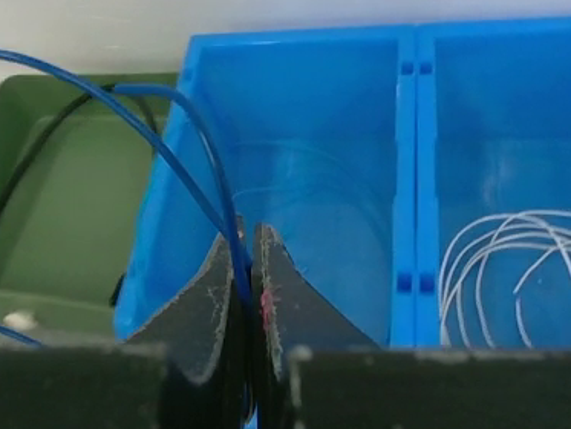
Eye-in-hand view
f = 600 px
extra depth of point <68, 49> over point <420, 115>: 7.1 in
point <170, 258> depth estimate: 13.8 in
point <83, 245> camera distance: 18.5 in
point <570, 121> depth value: 16.3 in
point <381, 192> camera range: 17.2 in
